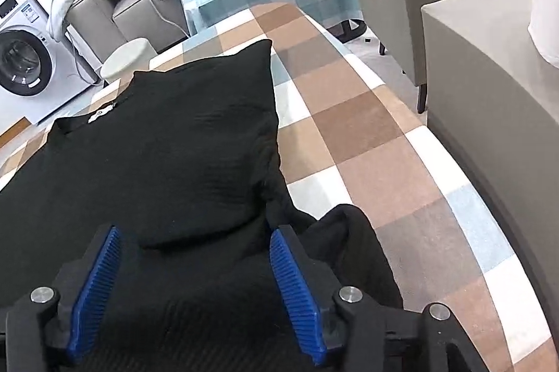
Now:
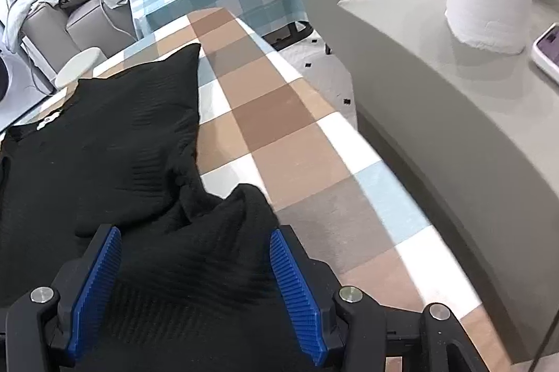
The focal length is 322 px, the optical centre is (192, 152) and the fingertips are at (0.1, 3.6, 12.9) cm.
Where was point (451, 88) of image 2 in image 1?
[543, 111]
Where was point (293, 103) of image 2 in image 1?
[377, 112]
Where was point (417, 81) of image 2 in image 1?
[505, 100]
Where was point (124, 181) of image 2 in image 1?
[194, 189]
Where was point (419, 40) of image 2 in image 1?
[507, 56]
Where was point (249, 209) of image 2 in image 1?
[353, 234]
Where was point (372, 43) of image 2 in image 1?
[458, 54]
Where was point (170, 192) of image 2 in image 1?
[253, 206]
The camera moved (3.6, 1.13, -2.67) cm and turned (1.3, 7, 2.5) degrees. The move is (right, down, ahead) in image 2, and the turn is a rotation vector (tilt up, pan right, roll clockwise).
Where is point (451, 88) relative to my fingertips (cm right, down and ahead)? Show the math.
Match in image 1: (543, 111)
Lens distortion: too large to triangulate
Depth by eye ~ 16.7 cm
Right of the camera ~ 18.2 cm
Down from the camera ~ -4.5 cm
From the fingertips = (right, down, depth) - fingertips = (18.2, -4.5, 16.7) - (0.1, 3.6, 12.9) = (18.1, -8.1, 3.8) cm
Would the fingertips close on that exact spot? no
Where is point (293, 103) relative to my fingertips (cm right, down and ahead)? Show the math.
Match in image 1: (377, 112)
Lens distortion: too large to triangulate
Depth by eye ~ 30.1 cm
Right of the camera ~ 9.8 cm
Down from the camera ~ -4.8 cm
From the fingertips = (right, down, depth) - fingertips = (9.8, -4.8, 30.1) - (0.1, 3.6, 12.9) = (9.7, -8.4, 17.2) cm
Would the fingertips close on that exact spot? no
